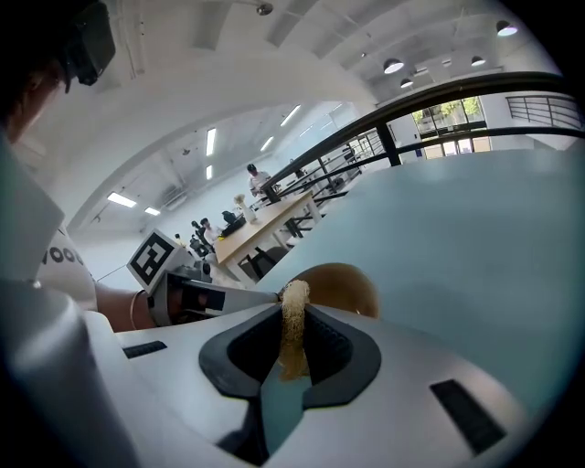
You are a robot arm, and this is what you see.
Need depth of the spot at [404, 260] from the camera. 16.5 cm
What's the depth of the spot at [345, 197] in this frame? 46.2 cm
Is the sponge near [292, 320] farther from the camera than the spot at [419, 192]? No
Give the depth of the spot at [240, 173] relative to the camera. 522.2 cm
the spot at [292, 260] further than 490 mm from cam No
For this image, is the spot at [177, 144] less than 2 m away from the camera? No
